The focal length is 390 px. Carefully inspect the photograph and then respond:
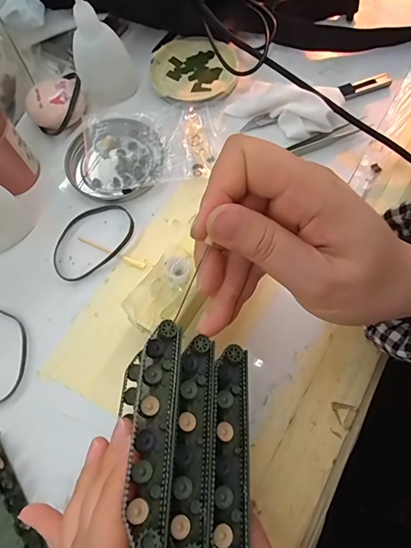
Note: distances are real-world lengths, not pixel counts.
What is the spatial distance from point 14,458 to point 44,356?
6.4 cm

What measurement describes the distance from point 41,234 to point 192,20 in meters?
0.23

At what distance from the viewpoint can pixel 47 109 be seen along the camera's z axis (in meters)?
0.33

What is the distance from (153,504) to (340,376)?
154mm

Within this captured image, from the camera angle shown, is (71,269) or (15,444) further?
(71,269)

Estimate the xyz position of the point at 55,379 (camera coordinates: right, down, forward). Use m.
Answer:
(-0.101, 0.071, 0.265)

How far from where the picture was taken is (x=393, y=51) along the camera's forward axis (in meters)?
0.35

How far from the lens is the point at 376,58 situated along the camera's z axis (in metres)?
0.35

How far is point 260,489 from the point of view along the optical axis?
232mm

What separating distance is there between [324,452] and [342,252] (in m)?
0.14

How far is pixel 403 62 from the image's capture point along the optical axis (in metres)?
0.35

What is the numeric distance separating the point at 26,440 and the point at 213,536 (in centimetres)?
15.8

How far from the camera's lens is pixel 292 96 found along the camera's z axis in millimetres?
308

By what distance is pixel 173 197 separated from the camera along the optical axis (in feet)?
1.00

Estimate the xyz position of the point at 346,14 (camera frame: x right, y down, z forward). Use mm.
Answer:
(137, -252, 366)

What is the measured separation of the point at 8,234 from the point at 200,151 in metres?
0.16

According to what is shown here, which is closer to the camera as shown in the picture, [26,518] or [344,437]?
[26,518]

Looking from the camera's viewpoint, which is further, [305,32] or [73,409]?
[305,32]

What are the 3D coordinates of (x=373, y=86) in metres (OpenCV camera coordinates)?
(0.149, -0.166, 0.334)

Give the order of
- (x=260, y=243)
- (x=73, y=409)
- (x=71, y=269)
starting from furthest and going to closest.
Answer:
(x=71, y=269) → (x=73, y=409) → (x=260, y=243)

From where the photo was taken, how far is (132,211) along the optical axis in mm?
305

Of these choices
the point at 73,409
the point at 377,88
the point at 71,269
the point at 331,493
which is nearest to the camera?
the point at 331,493

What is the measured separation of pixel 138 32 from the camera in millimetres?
384
